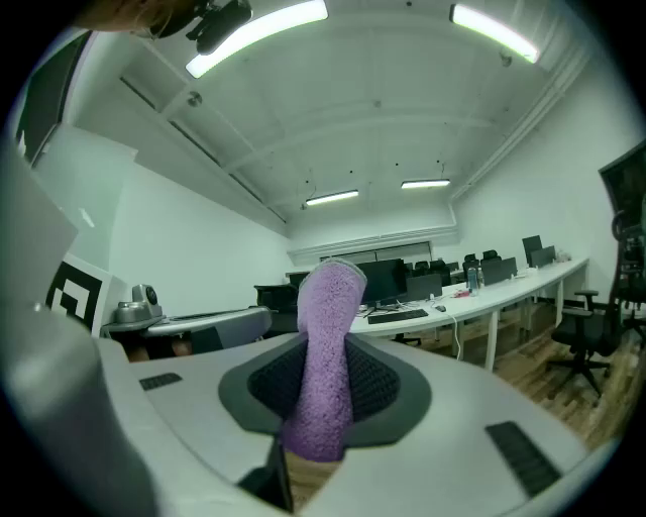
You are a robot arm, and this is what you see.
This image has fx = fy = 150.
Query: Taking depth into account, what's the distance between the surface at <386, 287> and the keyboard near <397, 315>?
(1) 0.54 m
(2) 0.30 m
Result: (2) 0.30 m
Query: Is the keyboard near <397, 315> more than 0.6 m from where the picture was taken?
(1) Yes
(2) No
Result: (1) Yes
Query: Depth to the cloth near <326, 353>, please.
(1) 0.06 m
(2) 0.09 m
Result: (2) 0.09 m
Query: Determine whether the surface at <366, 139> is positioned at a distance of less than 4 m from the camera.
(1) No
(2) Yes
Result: (2) Yes
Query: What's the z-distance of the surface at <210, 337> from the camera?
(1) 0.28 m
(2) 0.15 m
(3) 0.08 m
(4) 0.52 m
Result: (3) 0.08 m
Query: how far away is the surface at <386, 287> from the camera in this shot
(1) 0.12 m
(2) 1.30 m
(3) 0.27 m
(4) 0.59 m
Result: (2) 1.30 m
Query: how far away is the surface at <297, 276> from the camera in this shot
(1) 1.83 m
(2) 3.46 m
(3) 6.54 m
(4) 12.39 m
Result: (1) 1.83 m
